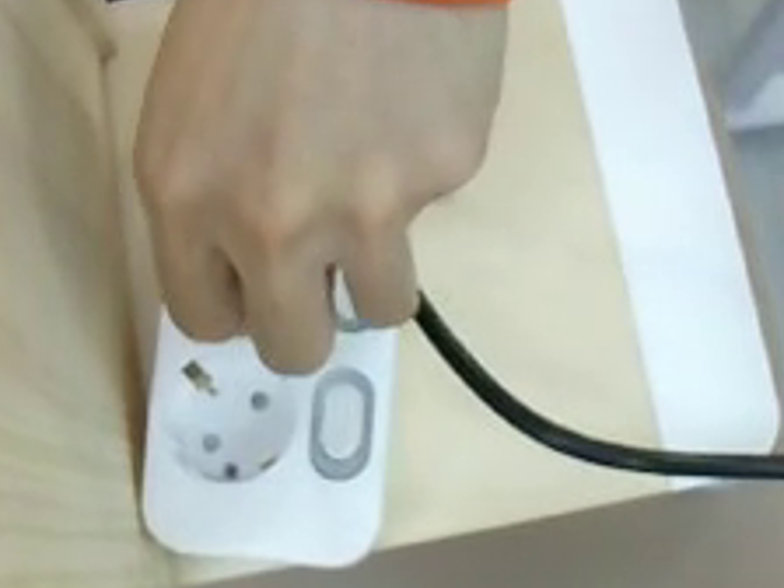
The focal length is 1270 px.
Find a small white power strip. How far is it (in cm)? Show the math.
Position in the image: (267, 463)
Edge pixels: (147, 412), (388, 432)
Size in the image = sqrt((388 - 147)^2 + (432 - 412)^2) = 242 px
True size: about 7.0 cm
Distance from the camera = focal length * true size / size in the image = 1270 * 7.0 / 242 = 36.7 cm
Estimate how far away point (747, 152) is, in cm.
144.5
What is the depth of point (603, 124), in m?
0.422
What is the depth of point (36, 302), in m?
0.280
